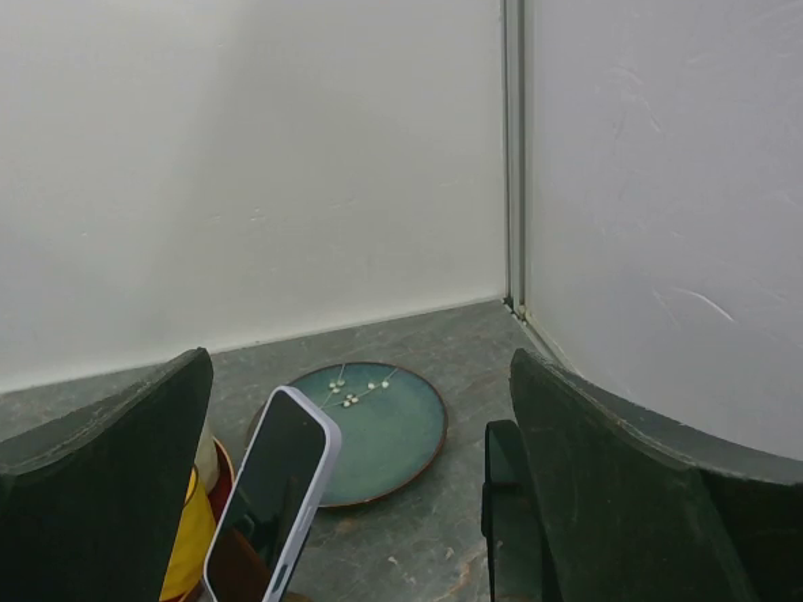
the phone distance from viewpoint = 32.9 centimetres
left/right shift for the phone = Left by 4.4 centimetres
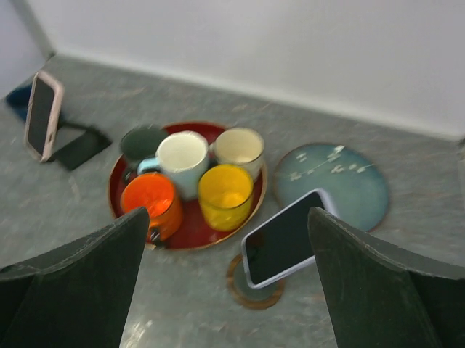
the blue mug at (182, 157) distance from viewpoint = 45.6 centimetres
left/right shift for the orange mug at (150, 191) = Left by 12.7 centimetres
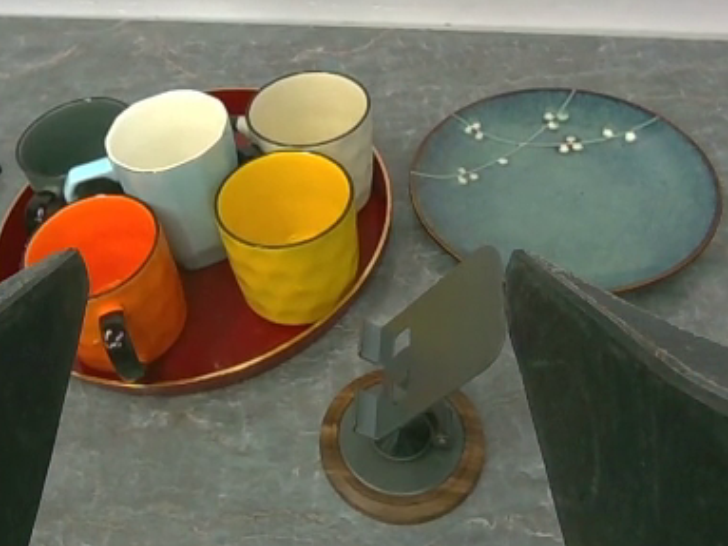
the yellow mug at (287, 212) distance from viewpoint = 51.0 centimetres
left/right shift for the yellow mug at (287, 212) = Left by 0.6 centimetres
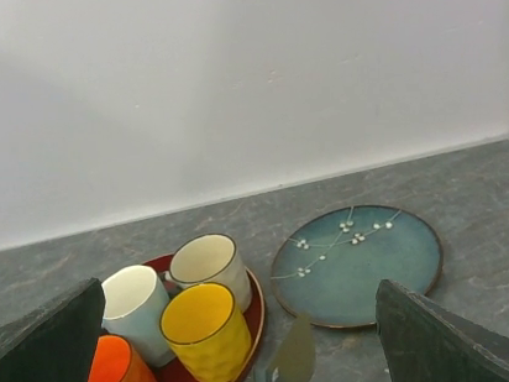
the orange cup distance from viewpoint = 49.9 centimetres
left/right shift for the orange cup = Left by 12.7 centimetres
